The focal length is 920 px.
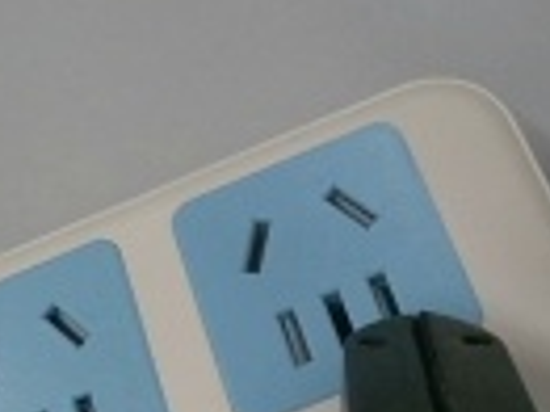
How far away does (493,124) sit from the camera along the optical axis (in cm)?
12.3

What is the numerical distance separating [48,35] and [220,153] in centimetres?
4.7

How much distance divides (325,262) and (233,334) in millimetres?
15

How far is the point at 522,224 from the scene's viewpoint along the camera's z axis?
0.380ft

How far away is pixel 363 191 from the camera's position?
123mm

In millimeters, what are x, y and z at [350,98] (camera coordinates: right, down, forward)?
(14, -18, 164)

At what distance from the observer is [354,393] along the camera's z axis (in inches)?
3.23

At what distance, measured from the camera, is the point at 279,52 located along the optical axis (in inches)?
6.76

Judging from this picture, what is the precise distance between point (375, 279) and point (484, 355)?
0.105ft

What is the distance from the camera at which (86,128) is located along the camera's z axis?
0.175m

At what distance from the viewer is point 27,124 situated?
0.179 meters

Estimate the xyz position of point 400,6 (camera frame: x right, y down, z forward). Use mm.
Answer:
(23, -35, 170)

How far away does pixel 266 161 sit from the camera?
0.423 ft

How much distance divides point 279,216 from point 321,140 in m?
0.013

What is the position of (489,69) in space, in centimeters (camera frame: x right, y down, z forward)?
(3.7, -2.3, 15.9)

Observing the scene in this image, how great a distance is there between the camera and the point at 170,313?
122 mm
